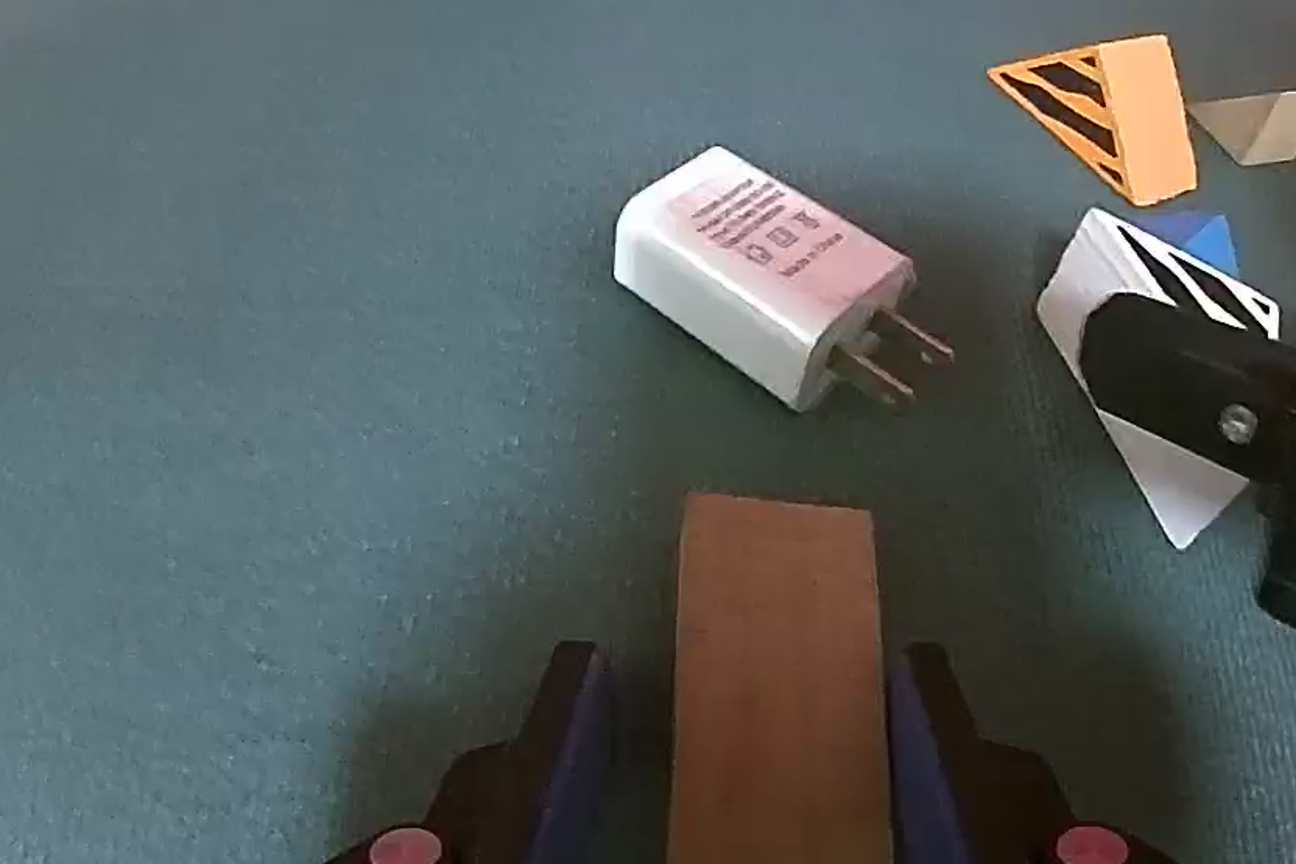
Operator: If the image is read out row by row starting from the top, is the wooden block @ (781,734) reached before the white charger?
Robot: No
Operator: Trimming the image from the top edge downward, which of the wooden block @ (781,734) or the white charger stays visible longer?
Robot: The wooden block
